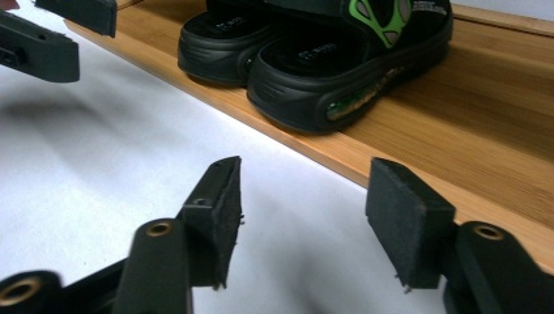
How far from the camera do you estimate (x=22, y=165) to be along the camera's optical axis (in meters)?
0.182

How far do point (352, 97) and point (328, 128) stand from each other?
0.070 ft

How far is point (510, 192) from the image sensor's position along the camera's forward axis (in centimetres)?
13.6

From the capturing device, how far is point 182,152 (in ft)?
0.584

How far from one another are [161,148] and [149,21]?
0.609 feet

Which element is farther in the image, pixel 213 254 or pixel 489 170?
pixel 489 170

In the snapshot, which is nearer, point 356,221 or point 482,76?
point 356,221

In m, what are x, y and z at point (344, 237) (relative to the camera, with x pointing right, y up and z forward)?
(0.032, -0.038, 0.134)

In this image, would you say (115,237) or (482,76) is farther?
(482,76)

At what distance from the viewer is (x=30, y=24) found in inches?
5.11

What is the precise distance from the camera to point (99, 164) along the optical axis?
6.97 inches

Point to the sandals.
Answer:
(314, 52)

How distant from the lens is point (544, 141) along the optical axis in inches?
6.10

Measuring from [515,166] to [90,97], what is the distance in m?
0.288

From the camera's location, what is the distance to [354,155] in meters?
0.153

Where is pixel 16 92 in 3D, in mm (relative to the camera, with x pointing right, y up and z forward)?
(-221, 55, 239)

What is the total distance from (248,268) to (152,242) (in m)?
0.075

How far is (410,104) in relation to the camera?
0.183 metres
